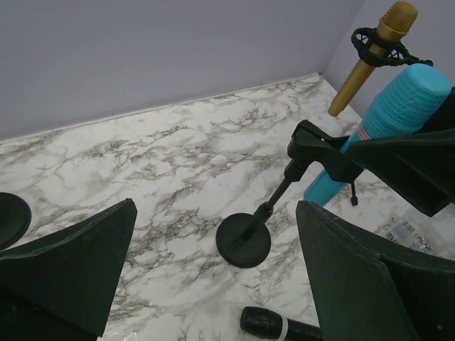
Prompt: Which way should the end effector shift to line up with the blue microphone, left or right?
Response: right

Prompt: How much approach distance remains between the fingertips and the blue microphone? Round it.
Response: 10cm

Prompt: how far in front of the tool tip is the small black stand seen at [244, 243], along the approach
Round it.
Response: 16cm

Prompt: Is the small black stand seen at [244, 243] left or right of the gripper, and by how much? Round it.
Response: 3cm to the right

